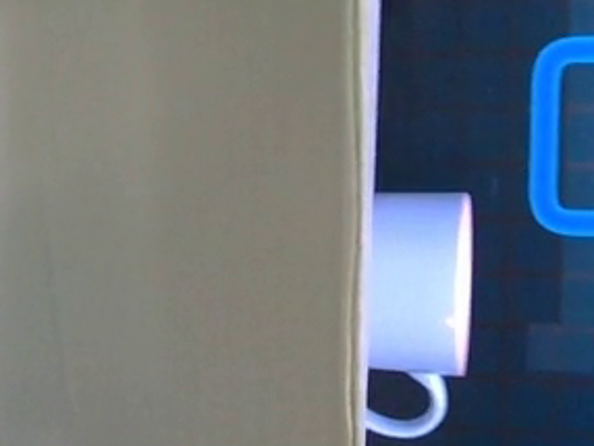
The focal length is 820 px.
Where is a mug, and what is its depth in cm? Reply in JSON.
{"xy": [418, 299], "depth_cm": 33.6}
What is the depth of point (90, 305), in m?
0.120
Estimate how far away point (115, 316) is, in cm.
11.8
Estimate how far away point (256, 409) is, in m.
0.114
